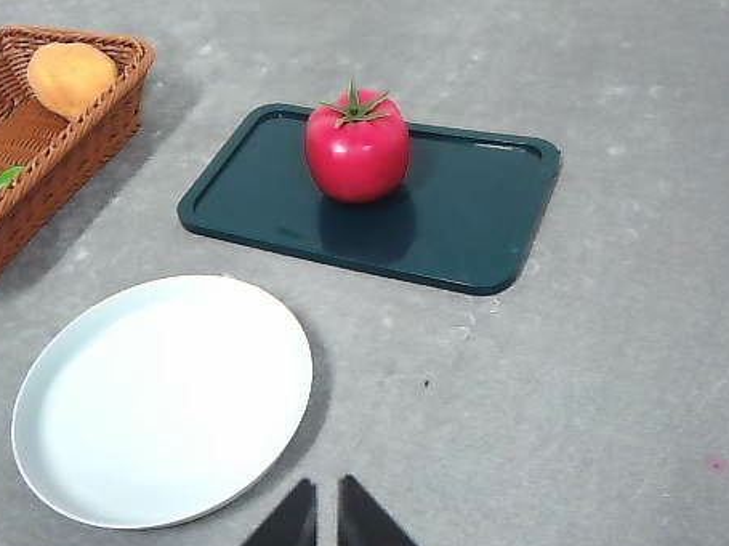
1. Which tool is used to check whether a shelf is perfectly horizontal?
A spirit level
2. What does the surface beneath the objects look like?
It is a grey, mottled surface with a few small marks on it.
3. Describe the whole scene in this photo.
A shiny red tomato with a green stem sits on a dark rectangular tray, and an empty white round plate lies in front of it. At the left edge is part of a brown woven basket holding a yellow-orange item that looks like a fruit. The tips of a dark gripper show at the bottom.
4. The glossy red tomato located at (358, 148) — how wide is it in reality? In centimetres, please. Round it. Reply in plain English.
The true width of the glossy red tomato located at (358, 148) is 8 centimetres.
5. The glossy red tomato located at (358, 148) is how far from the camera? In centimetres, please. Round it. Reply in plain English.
The glossy red tomato located at (358, 148) appears at a camera distance of 50 centimetres.
